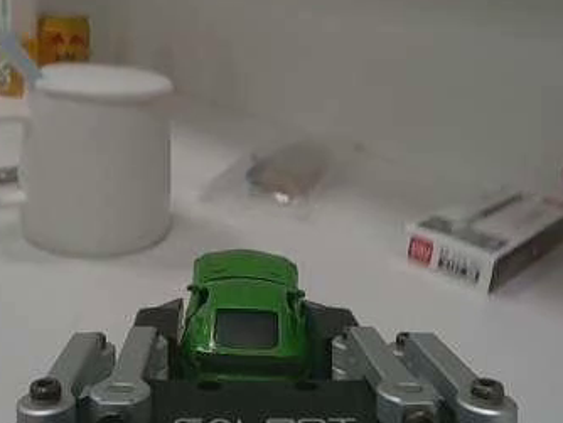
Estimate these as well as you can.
Relative to the camera, the spot at pixel (521,255) sits at a depth of 41.5 cm.
From the spot at pixel (412,277) to the spot at pixel (378,107) it is 27.1 cm.
The distance between the lens and the spot at pixel (187,128) is 68.0 cm.
Looking through the camera, the spot at pixel (528,133) is about 53.9 cm away.
